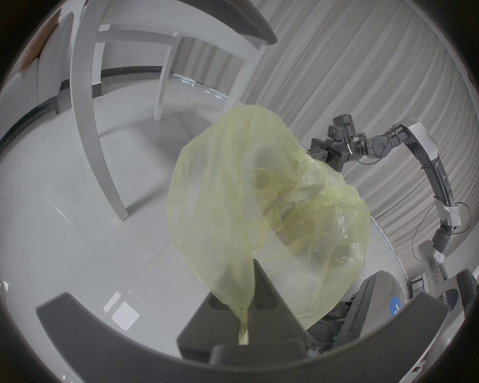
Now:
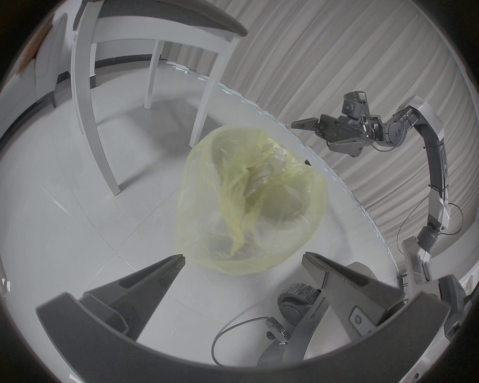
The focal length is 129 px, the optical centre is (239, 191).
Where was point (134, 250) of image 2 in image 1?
[150, 288]
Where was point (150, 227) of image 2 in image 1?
[167, 260]
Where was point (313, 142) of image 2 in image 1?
hidden
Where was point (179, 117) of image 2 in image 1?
[190, 130]
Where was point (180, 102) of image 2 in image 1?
[190, 115]
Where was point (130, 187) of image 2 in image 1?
[141, 211]
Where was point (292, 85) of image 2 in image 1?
[300, 98]
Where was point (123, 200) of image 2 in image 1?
[133, 227]
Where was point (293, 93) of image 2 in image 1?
[301, 106]
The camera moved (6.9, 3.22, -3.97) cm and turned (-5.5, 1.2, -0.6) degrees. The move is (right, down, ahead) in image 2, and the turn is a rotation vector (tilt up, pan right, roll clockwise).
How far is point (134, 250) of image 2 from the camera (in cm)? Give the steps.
Match in image 1: (150, 288)
Lens distortion: too large to triangulate
Estimated depth ≈ 24.2 cm
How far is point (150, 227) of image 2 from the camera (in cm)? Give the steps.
Match in image 1: (167, 260)
Lens distortion: too large to triangulate
Estimated depth ≈ 28.9 cm
